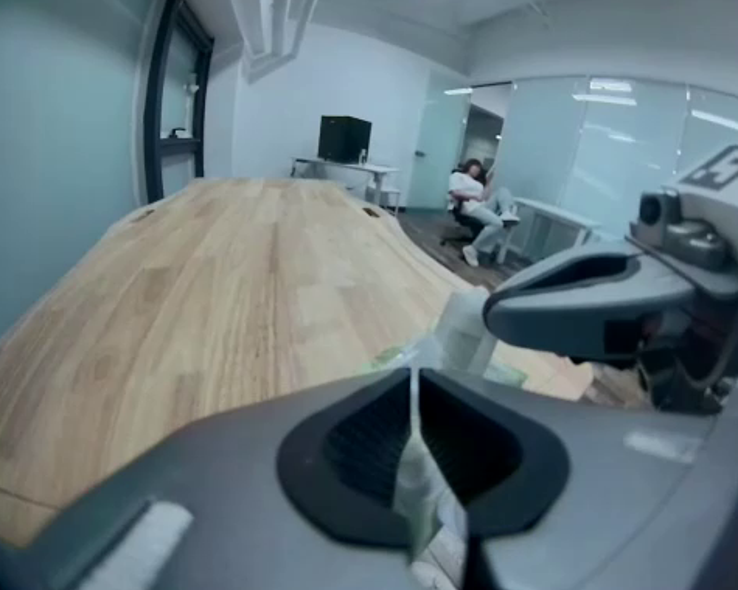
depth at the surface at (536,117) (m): 2.05
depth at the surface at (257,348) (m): 0.24
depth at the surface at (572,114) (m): 1.61
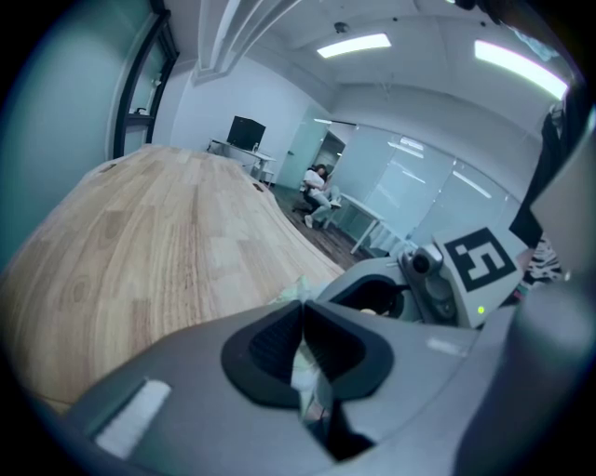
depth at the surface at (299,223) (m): 2.55
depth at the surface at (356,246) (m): 2.34
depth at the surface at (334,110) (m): 3.39
